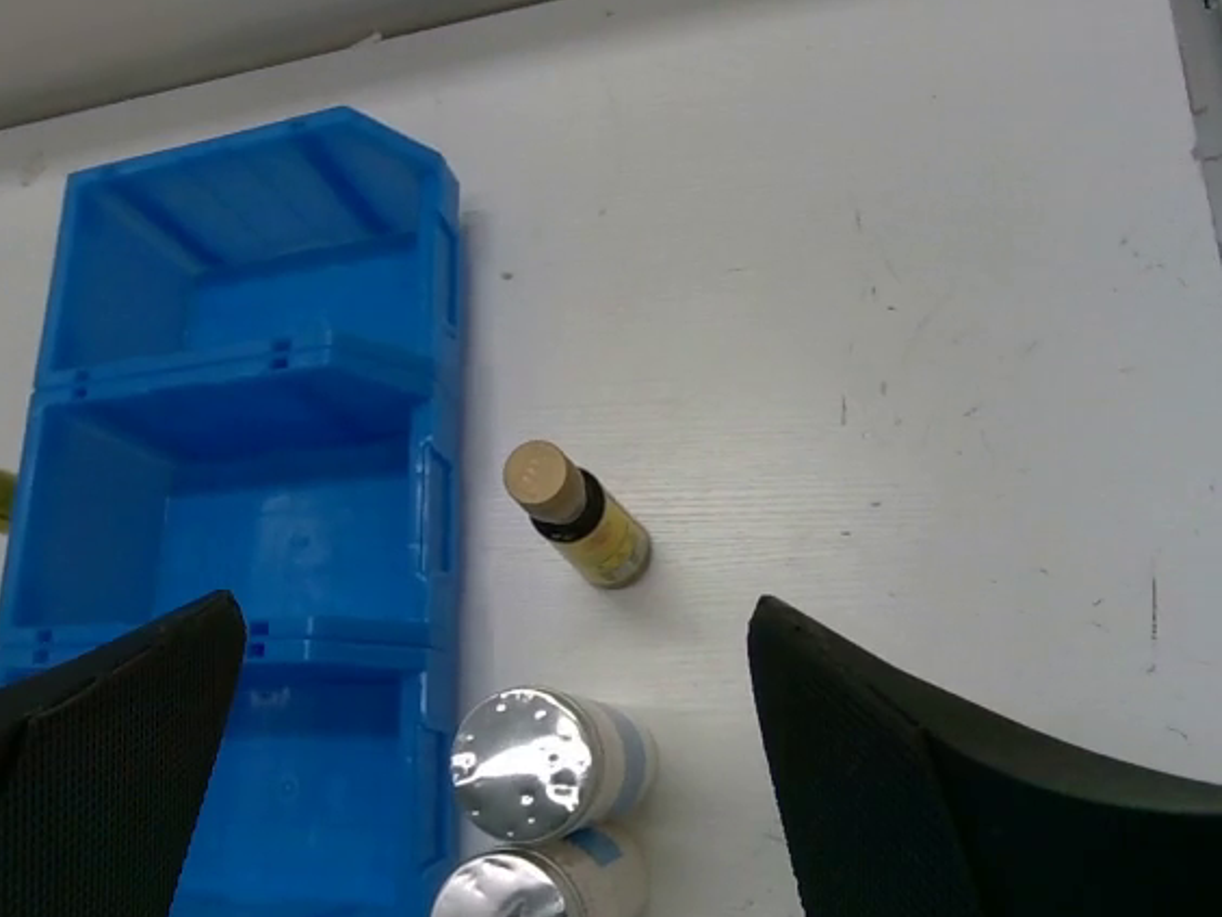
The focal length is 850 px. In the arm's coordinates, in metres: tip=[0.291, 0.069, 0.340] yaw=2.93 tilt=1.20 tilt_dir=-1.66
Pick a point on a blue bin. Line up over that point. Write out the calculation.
Blue bin: pixel (248, 404)
Where the gripper would land: (707, 719)
Gap right in the image ≈ -0.242 m
Gap up in the image ≈ 0.174 m
Image right, in the arm's axes = (cos(yaw), sin(yaw)) = (cos(2.93), sin(2.93)) = (-0.978, 0.210)
Image up, in the arm's axes = (-sin(yaw), cos(yaw)) = (-0.210, -0.978)
Move = gap right * image right + gap up * image up = -0.242 * (-0.978, 0.210) + 0.174 * (-0.210, -0.978) = (0.200, -0.221) m
Goal = tip + move = (0.291, 0.069) + (0.200, -0.221) = (0.491, -0.152) m
Length of the move = sqrt(0.200^2 + (-0.221)^2) = 0.298 m
Lined up before moving (within 0.02 m)? 0.298 >= 0.02, so no
